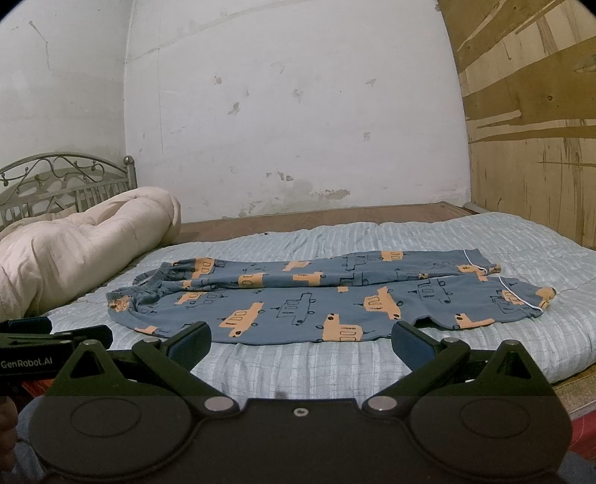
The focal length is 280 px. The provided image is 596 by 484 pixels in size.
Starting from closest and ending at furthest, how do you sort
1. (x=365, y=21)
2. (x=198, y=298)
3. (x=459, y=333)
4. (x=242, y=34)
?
(x=459, y=333) → (x=198, y=298) → (x=365, y=21) → (x=242, y=34)

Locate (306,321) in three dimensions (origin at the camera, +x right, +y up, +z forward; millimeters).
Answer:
(6, -77, 324)

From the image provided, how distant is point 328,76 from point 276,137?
490 millimetres

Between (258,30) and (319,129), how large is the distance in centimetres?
82.2

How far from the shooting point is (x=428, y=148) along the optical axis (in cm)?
139.5

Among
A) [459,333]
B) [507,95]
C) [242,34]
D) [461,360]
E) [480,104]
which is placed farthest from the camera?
[242,34]

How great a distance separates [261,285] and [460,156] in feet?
4.886

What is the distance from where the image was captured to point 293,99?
4.786 feet

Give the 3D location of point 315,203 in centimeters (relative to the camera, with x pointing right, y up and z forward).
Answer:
(8.7, 31.1, 163.4)

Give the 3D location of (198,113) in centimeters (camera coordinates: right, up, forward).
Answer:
(-67.7, 94.4, 158.3)

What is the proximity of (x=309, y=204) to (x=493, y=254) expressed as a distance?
1.261 metres

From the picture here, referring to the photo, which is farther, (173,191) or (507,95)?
(173,191)

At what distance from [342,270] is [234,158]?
1.402 m

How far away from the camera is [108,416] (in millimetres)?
42

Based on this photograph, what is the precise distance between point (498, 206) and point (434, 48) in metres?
1.022

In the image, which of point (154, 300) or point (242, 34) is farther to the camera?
point (242, 34)

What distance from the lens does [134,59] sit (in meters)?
1.514

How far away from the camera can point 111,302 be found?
15.00 inches

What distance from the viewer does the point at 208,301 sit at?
0.421m

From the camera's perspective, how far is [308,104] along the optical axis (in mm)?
1455

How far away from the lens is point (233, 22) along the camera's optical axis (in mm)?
1334

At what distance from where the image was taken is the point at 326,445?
4.3 centimetres

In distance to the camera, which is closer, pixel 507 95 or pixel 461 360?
pixel 461 360
